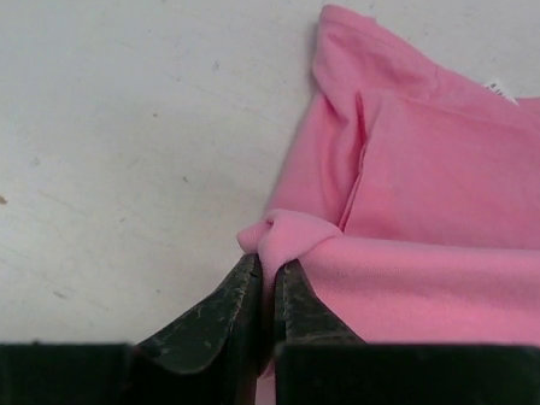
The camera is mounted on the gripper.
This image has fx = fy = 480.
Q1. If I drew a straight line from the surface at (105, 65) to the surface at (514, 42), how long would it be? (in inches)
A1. Approximately 11 inches.

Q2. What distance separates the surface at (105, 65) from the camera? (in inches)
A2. Approximately 12 inches.

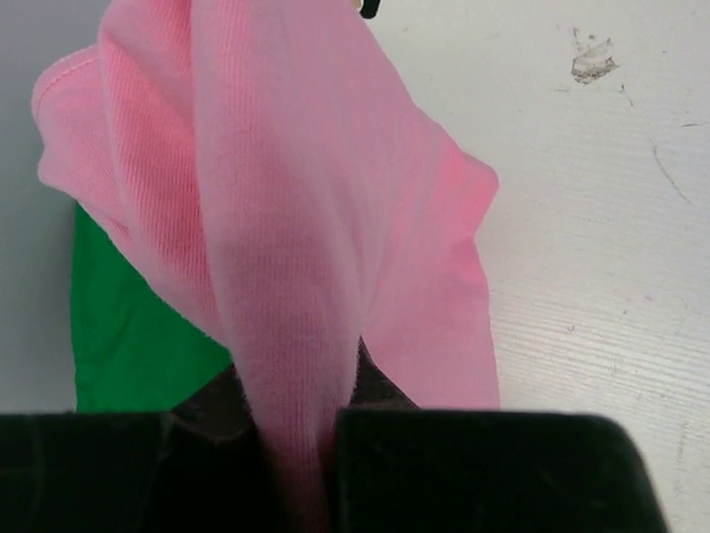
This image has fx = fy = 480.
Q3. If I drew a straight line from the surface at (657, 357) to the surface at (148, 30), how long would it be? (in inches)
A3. Approximately 12 inches.

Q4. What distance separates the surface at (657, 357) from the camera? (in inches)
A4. Approximately 11 inches.

